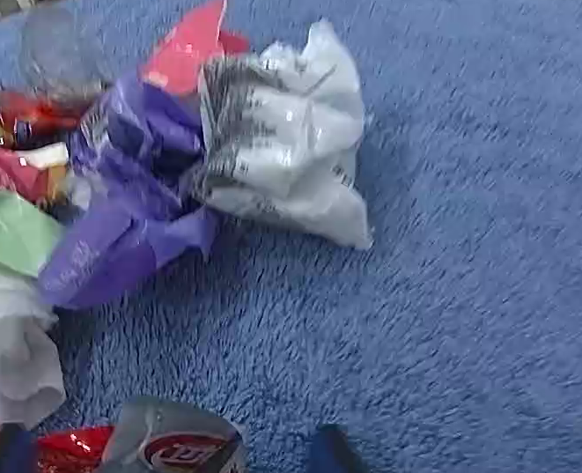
Measure how far the white crumpled bag at (294, 151) and the point at (15, 410) are from each other.
11 cm

Measure how far the point at (383, 225) and the point at (474, 410) are from each other.
7 cm

Measure how far the point at (37, 193) and the point at (352, 279) are from each other.
13 cm

Measure how far the point at (232, 289) and the point at (359, 188) are from each other.
6 cm

How far does the camera sit from the point at (474, 410)?
13 cm

